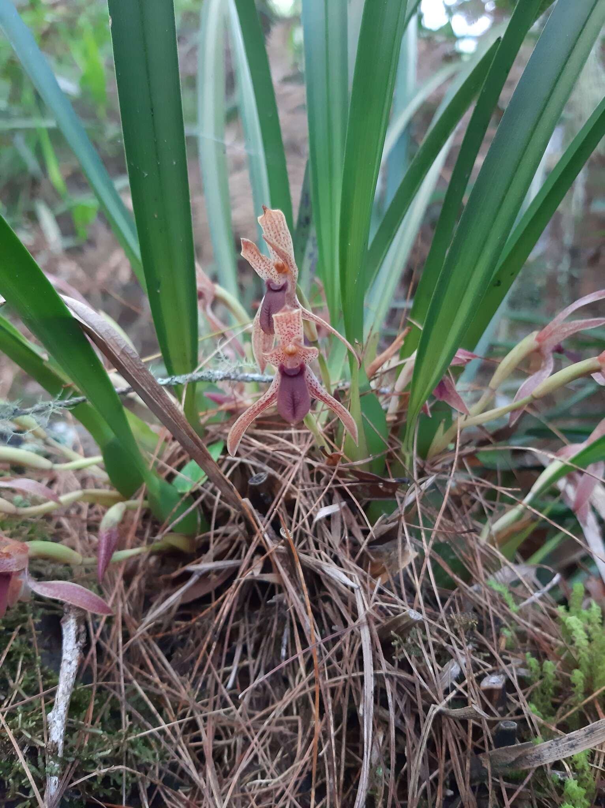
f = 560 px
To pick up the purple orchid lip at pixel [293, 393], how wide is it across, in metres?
0.011 metres

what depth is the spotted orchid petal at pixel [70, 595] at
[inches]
8.1 inches

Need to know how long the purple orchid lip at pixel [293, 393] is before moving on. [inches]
0.8 inches

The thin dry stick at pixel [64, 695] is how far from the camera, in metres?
0.199 metres

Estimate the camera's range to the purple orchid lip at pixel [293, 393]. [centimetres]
19.3 centimetres

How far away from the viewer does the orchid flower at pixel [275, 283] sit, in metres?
0.203 metres

